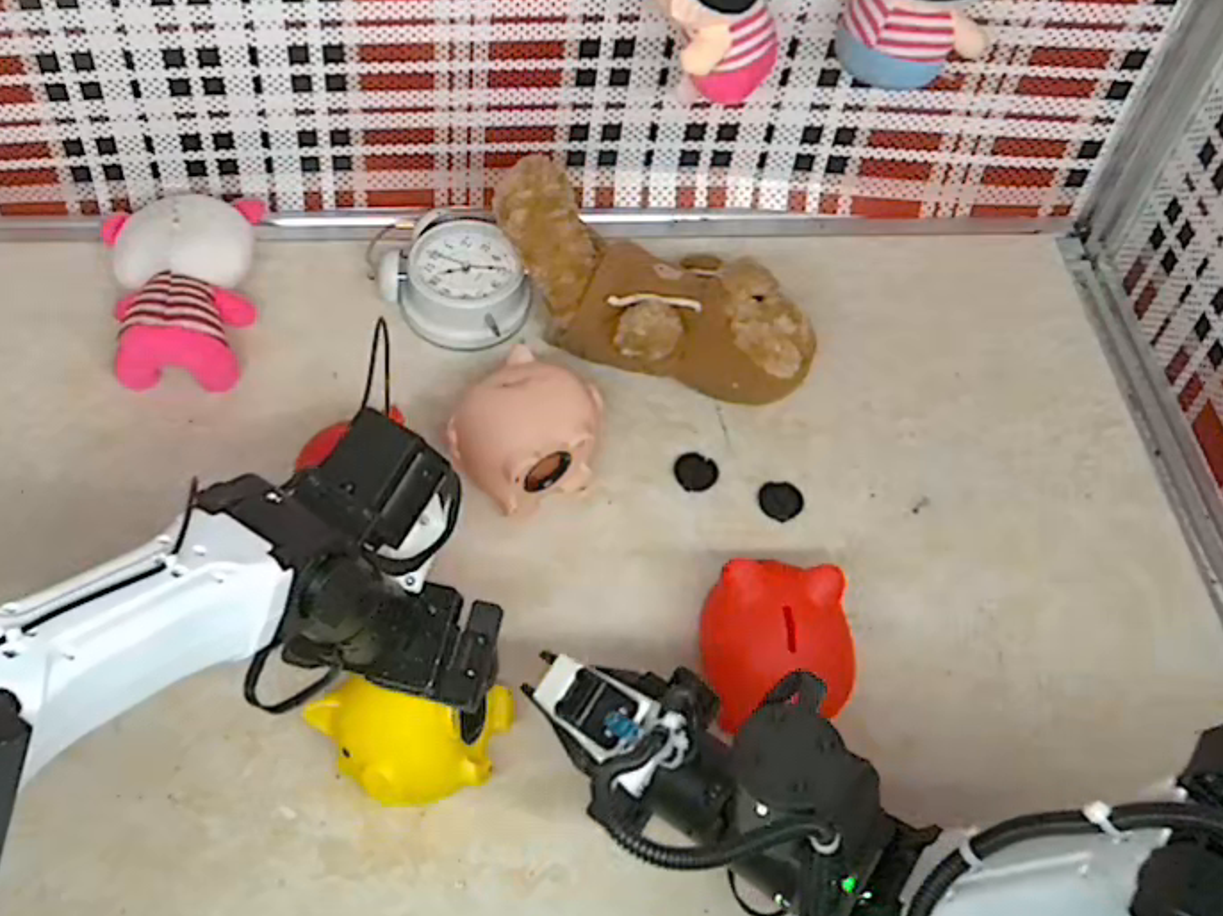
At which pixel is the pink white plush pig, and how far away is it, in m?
(180, 261), 1.131 m
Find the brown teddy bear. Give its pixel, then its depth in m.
(708, 325), 1.044 m
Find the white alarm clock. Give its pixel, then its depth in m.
(455, 280), 1.144 m
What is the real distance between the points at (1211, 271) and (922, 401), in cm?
28.0
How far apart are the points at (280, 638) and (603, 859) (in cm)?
34.5
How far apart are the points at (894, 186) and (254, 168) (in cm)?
61.7
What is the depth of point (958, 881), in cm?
61.6
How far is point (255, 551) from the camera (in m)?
0.625
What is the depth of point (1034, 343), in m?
1.171
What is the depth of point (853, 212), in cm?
128.0
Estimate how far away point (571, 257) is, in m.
1.075
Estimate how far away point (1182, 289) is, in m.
1.154
